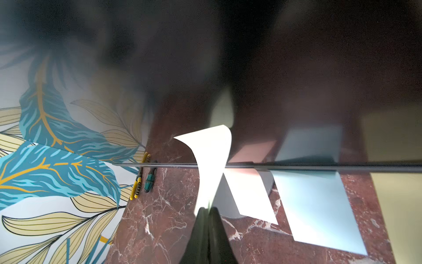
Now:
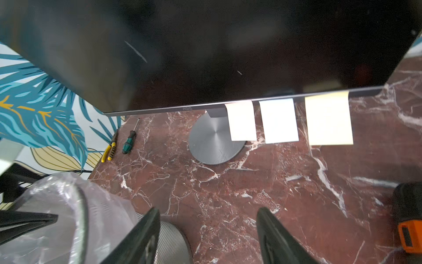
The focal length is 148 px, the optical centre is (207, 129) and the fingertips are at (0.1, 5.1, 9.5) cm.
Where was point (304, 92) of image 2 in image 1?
[367, 163]
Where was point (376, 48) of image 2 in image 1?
out of view
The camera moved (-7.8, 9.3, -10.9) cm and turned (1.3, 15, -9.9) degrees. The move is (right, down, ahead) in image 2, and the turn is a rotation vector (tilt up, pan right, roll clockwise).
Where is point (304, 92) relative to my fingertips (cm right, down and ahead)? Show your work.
Same point in image 1: (367, 163)
Lens distortion: small
With the camera's turn undone = (367, 163) rotated by (-1.3, -15, 9.9) degrees = (295, 179)
Disparity in y = 179 - 92 = 87 px
Pixels from centre = 179 - 129 = 50 px
Depth = (focal length × move down - pixels from centre × move ahead) / disparity = (148 × 9.3 - 50 × (-10.9)) / 87 = (1376.4 - (-545)) / 87 = 1921.4 / 87 = 22.1 cm
Right of the camera ≈ 14.5 cm
Down from the camera ≈ -5.1 cm
Offset = (right, down, depth) - fingertips = (14.5, -5.1, 22.1) - (0.1, 5.1, 9.5) = (14.4, -10.2, 12.6) cm
Between the fingers? no
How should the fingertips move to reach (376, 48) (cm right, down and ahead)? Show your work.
Same point in image 1: out of view, so can't triangulate
Estimated depth ≈ 16.0 cm
Right of the camera ≈ 18.4 cm
Down from the camera ≈ -8.2 cm
Offset = (right, down, depth) - fingertips = (18.4, -8.2, 16.0) - (0.1, 5.1, 9.5) = (18.3, -13.3, 6.5) cm
Between the fingers? no
